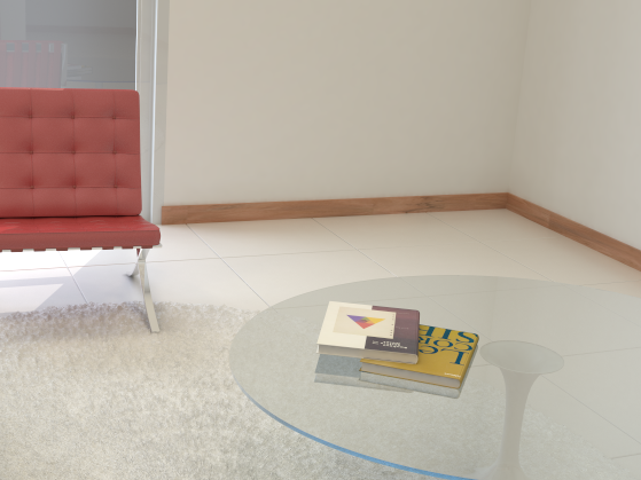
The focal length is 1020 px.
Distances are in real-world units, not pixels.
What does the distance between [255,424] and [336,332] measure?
1.98 ft

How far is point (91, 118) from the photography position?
157 inches

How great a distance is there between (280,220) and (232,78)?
80 cm

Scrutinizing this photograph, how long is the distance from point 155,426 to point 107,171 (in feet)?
4.36

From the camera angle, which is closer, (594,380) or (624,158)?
(594,380)

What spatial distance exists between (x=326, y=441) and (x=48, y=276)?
2.40 metres

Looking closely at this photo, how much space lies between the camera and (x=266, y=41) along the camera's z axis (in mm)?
5080

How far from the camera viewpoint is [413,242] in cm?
514

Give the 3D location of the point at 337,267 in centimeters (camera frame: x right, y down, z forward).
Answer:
(8, 13, 466)

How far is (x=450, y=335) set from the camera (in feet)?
9.06

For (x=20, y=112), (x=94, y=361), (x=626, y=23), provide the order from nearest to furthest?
(x=94, y=361) → (x=20, y=112) → (x=626, y=23)

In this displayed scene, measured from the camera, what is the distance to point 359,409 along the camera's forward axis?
7.69 ft

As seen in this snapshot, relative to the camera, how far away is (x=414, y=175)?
5.65 meters

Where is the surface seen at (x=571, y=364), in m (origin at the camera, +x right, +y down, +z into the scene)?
(0.66, 0.33, 2.69)

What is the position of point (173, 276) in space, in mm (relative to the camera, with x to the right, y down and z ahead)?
(-635, 158, 4377)

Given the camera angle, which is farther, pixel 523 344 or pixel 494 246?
pixel 494 246

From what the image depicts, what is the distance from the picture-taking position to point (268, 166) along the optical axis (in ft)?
17.3

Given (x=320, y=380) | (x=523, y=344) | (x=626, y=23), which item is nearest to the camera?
(x=320, y=380)

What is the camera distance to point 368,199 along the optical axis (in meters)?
5.56

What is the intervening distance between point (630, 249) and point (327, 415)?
10.1 feet

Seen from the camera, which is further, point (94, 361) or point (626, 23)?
point (626, 23)

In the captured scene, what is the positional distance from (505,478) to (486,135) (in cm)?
386

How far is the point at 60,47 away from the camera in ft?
15.6
